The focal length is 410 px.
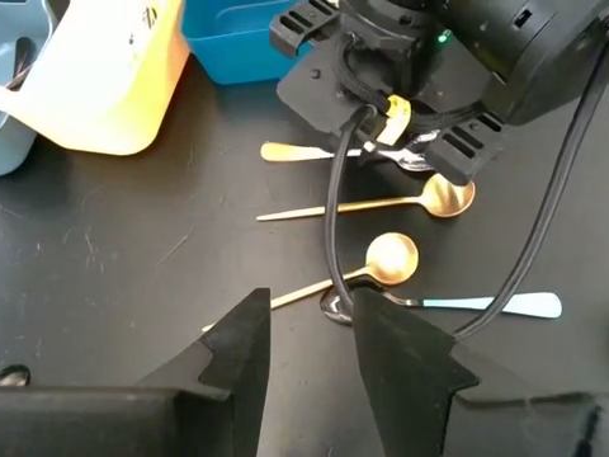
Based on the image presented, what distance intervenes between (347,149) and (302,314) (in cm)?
14.4

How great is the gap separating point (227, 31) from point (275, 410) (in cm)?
38.5

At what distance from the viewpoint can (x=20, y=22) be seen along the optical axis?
440 mm

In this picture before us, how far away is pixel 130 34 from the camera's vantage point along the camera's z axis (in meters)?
0.44

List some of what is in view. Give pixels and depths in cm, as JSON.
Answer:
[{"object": "gold-handled spoon", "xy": [294, 151], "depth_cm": 37.6}, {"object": "teal-handled spoon", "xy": [533, 305], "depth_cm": 30.1}]

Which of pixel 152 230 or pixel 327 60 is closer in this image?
pixel 327 60

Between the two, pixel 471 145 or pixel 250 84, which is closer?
pixel 471 145

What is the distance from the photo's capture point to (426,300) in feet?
1.03

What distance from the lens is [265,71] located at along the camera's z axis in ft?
1.31

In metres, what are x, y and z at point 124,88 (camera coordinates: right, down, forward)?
(-0.148, -0.116, 0.328)

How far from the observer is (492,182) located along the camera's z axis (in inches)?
13.62

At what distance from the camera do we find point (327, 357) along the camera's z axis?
0.30 m

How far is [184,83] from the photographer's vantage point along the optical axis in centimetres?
42.3

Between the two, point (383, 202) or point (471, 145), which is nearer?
point (471, 145)

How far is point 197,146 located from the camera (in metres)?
0.39

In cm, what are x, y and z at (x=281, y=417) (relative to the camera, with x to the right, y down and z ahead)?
(-1.7, 13.6, 29.2)

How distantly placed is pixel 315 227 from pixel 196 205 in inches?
4.34

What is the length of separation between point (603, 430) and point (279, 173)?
0.34m
